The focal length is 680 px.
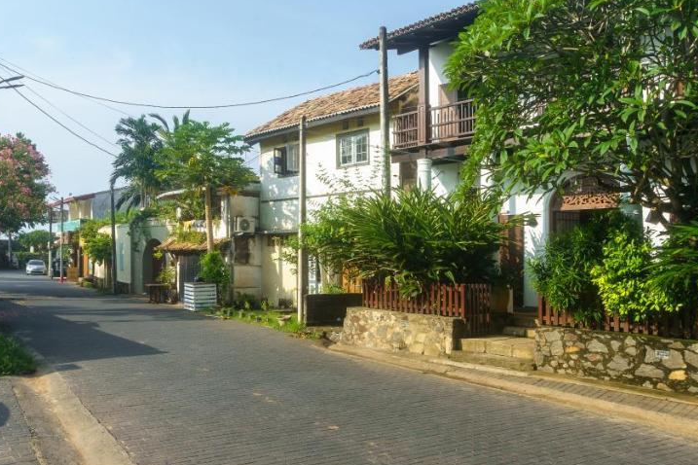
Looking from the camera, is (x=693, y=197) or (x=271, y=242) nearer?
(x=693, y=197)

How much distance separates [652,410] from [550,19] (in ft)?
16.7

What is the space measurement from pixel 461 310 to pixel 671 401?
13.5 ft

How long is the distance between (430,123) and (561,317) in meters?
6.58

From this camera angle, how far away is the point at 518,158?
29.5ft

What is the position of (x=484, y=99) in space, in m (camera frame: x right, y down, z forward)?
(1.97, -1.94, 9.95)

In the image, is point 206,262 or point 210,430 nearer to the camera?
point 210,430

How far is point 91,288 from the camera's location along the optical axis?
38.3 metres

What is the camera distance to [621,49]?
28.6 feet

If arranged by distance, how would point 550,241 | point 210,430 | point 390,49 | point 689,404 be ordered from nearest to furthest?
point 210,430, point 689,404, point 550,241, point 390,49

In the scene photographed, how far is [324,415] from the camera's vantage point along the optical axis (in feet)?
26.3

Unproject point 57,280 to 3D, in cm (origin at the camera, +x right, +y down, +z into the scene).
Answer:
(-2019, 333, 4681)

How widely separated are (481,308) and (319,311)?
541 centimetres

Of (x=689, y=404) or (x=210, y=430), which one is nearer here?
(x=210, y=430)

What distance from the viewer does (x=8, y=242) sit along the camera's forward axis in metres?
63.9

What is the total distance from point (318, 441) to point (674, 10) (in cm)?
621

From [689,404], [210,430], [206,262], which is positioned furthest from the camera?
[206,262]

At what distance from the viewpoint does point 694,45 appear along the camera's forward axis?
8254 mm

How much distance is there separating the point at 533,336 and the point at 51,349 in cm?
885

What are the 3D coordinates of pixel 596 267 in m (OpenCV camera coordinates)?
(3.49, 0.48, 9.75)

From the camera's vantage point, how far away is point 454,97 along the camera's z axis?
15.7m

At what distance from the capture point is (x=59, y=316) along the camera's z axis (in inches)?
771

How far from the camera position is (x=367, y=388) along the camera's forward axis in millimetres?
9797
